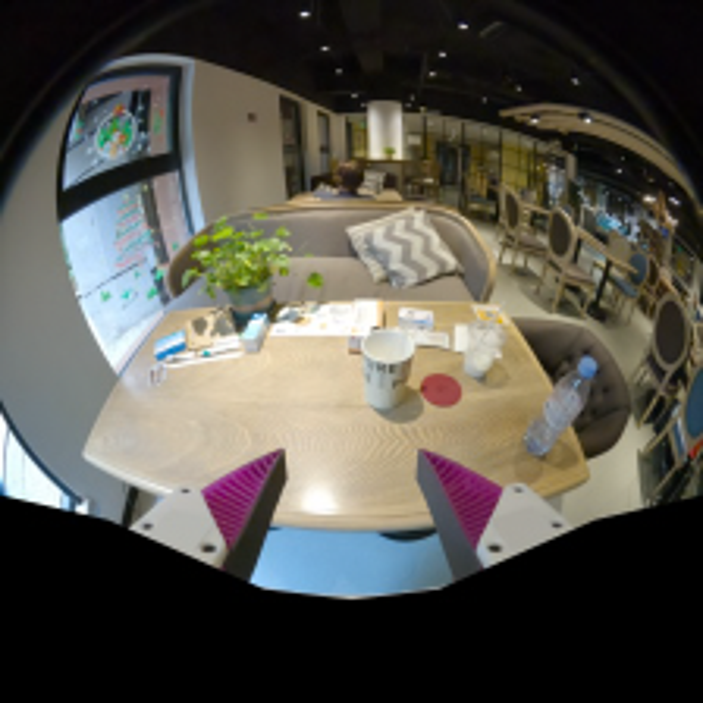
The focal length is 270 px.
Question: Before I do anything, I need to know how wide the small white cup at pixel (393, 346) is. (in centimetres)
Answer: My estimate is 7.3 cm.

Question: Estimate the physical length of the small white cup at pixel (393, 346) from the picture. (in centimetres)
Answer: 14.6 cm end to end.

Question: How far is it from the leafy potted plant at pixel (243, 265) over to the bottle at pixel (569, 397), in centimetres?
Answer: I'd say 74.3 cm.

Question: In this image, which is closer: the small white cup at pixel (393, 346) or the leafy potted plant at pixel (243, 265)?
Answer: It's the small white cup.

